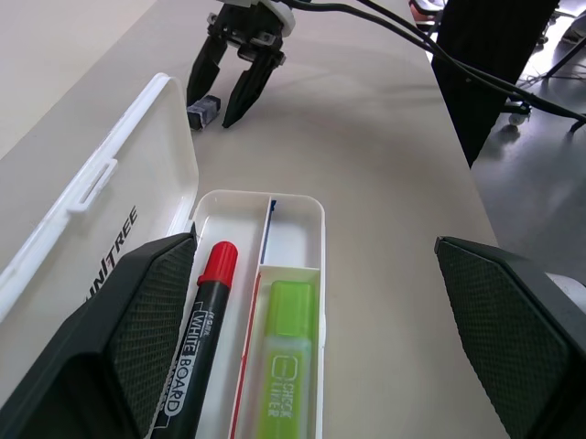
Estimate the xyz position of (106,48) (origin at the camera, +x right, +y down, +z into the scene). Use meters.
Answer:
(-0.223, -0.209, 0.430)

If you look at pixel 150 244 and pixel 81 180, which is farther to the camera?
pixel 81 180

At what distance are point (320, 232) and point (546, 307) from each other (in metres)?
0.170

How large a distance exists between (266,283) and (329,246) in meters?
0.051

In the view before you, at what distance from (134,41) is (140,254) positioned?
0.466 metres

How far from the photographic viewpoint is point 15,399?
5.2 centimetres

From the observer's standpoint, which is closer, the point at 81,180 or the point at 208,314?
the point at 81,180

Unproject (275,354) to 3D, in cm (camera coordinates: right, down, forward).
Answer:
(-0.8, 6.5, 17.6)

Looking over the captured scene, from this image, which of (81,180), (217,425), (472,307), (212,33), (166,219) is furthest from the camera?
(212,33)

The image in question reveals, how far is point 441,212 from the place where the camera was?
0.852 ft

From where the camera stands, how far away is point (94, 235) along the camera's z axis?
141 mm

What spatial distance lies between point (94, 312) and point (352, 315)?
16.2 cm

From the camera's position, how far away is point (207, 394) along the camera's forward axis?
0.559 feet

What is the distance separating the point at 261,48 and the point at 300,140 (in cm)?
8.5

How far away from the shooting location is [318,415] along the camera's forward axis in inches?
6.25

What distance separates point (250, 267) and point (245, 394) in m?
0.074

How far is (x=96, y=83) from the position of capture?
374 mm

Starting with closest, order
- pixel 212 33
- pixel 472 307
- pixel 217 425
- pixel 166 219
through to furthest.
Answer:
pixel 472 307
pixel 217 425
pixel 166 219
pixel 212 33

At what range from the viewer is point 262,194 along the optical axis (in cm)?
24.4

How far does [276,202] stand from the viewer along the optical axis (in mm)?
249

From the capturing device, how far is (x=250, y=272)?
21.7 centimetres

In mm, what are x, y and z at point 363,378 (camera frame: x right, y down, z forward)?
(36, 79, 180)
